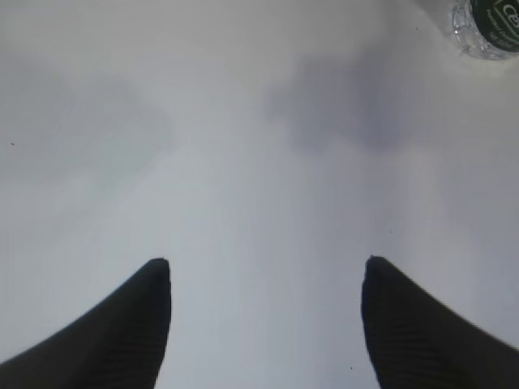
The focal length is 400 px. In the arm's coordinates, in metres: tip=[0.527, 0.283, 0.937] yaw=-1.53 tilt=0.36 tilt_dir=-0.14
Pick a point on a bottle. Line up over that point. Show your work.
Bottle: at (485, 24)
Spot straight below the gripper: (248, 222)
Gap right in the picture ≈ 0.146 m
Gap up in the picture ≈ 0.129 m
Picture right, in the arm's axes = (cos(yaw), sin(yaw)) = (cos(-1.53), sin(-1.53)) = (0.041, -0.999)
Picture up, in the arm's axes = (-sin(yaw), cos(yaw)) = (0.999, 0.041)
Move = gap right * picture right + gap up * picture up = 0.146 * (0.041, -0.999) + 0.129 * (0.999, 0.041) = (0.135, -0.141) m
New position = tip + move = (0.527, 0.283) + (0.135, -0.141) = (0.662, 0.142) m
Length of the move = sqrt(0.135^2 + (-0.141)^2) = 0.195 m
Lined up to begin with (within 0.02 m)? 0.195 >= 0.02, so no
